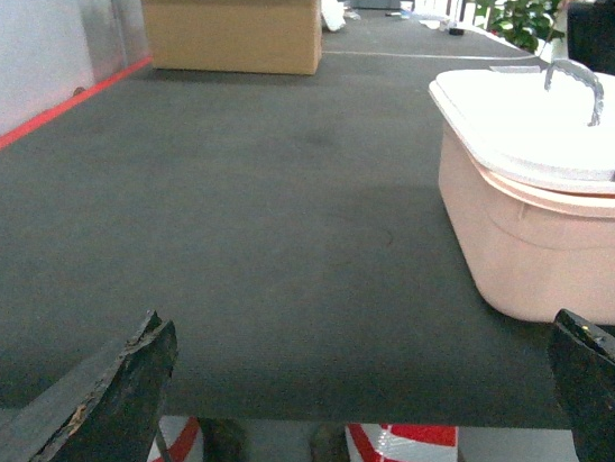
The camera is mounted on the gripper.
Operator: How much distance separates the camera from the spot at pixel <159, 73>, in centimeters? Format: JSON
Robot: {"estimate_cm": 122.7}
Operator: Is the spot at pixel <135, 101> or the spot at pixel <514, 222> the nearer one? Format: JSON
Robot: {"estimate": "spot at pixel <514, 222>"}
Operator: So how far away from us is the spot at pixel <126, 263> in this picture, in centimeters? Format: JSON
Robot: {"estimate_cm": 49.4}
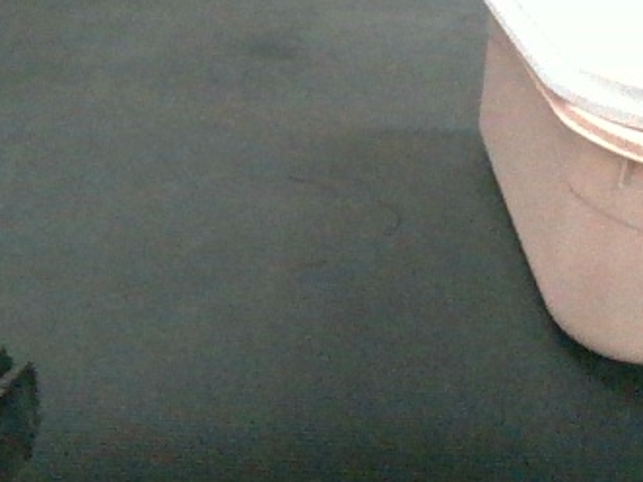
Operator: How much distance separates the camera from the spot at pixel <473, 148>, in centimeters? Format: JSON
Robot: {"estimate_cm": 63.4}
Operator: Is the spot at pixel <642, 102> or the spot at pixel <321, 366> the nearer one? Format: JSON
Robot: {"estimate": "spot at pixel <642, 102>"}
Operator: So how far away from us is the spot at pixel <140, 158> in this picture, in centimeters? Format: JSON
Robot: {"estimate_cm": 59.7}
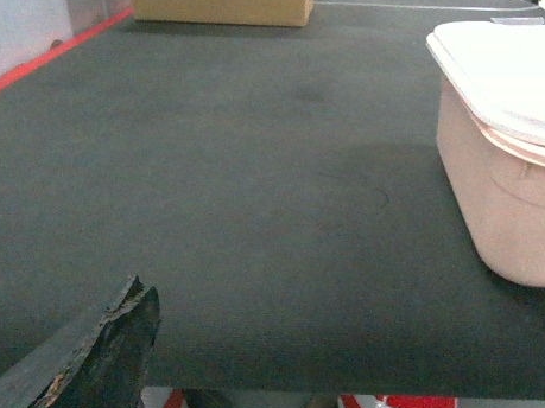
Operator: How much distance separates the camera from the spot at pixel <390, 133>, in centimeters? Format: JSON
Robot: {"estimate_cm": 67.4}
Operator: Is the spot at pixel <54, 49> or the spot at pixel <2, 280> the nearer one? Format: JSON
Robot: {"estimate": "spot at pixel <2, 280>"}
Operator: So how far away from us is the spot at pixel <502, 273> in this picture, in centimeters? Format: JSON
Robot: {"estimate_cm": 39.4}
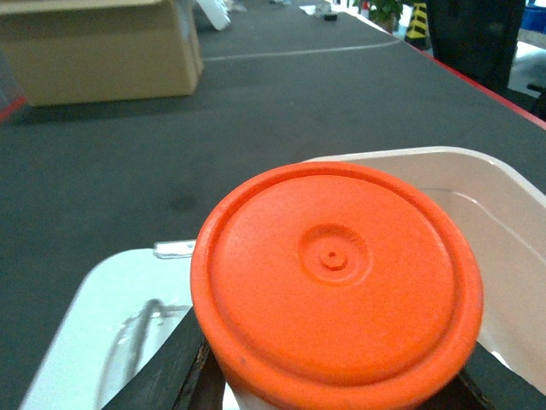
Operator: How much distance separates the camera from the spot at pixel <361, 211>, in centimeters? Format: JSON
Robot: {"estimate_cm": 6.7}
Operator: Is the spot at pixel <459, 289> or the spot at pixel <500, 190> the nearer one? Format: JSON
Robot: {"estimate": "spot at pixel <459, 289>"}
Operator: So how far away from us is the spot at pixel <410, 48> in this picture, in centimeters? Format: JSON
Robot: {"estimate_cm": 121.9}
